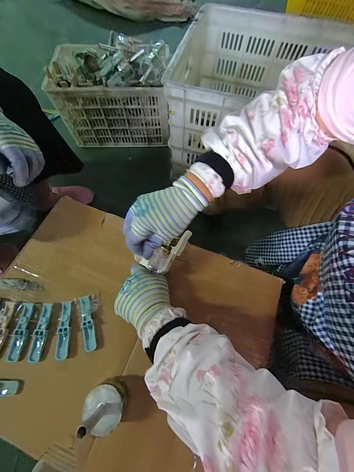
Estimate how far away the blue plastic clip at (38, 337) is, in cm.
35.8
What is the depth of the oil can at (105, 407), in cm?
29.2
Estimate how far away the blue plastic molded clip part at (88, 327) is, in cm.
36.6
